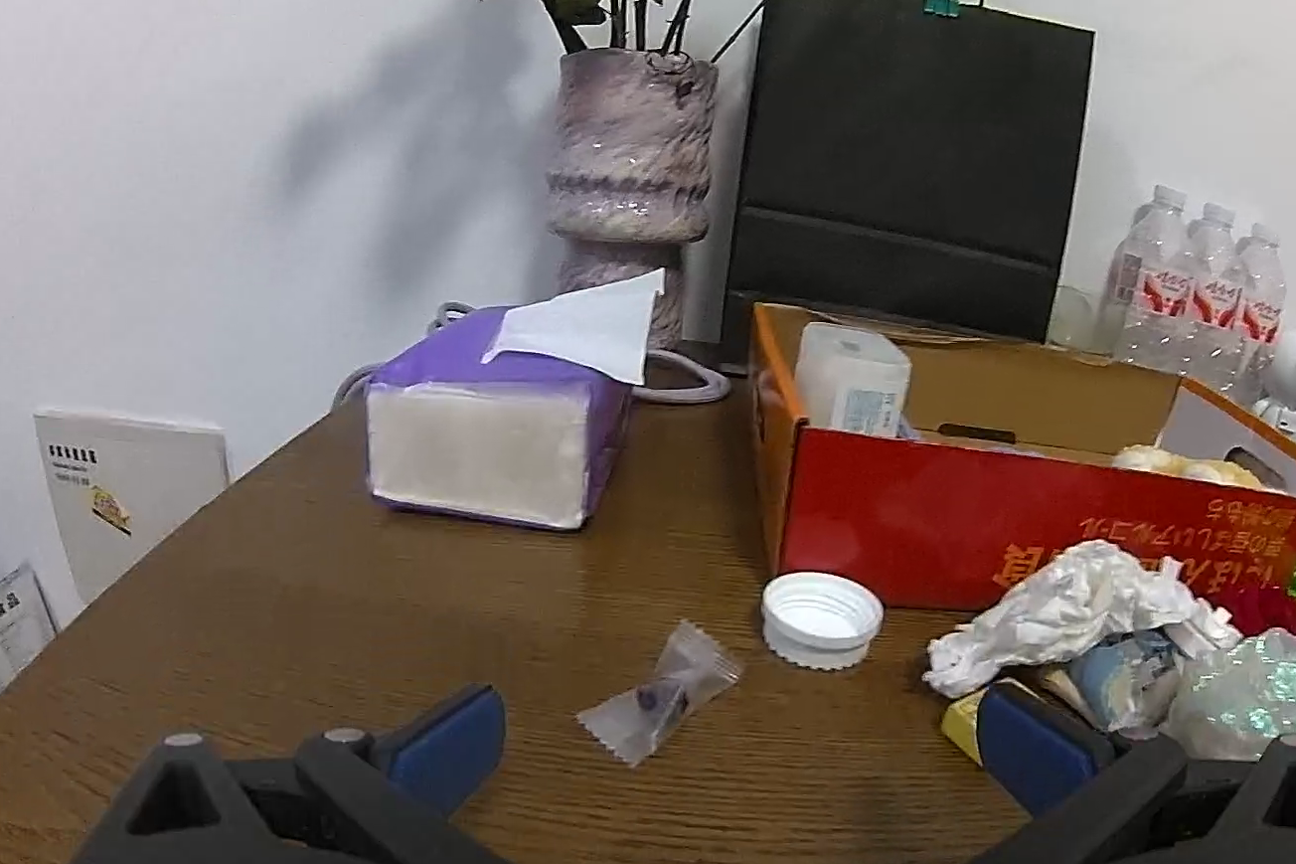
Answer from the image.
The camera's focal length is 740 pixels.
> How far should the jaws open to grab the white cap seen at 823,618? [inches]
1.6 inches or so.
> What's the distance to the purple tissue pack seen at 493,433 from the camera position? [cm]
Close to 28.5 centimetres.
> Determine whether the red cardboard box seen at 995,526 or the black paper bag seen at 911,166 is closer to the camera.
The red cardboard box.
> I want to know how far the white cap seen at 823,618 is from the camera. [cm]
I'd estimate 24.4 centimetres.
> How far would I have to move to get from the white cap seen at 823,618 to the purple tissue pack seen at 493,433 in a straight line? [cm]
That's roughly 14.8 centimetres.
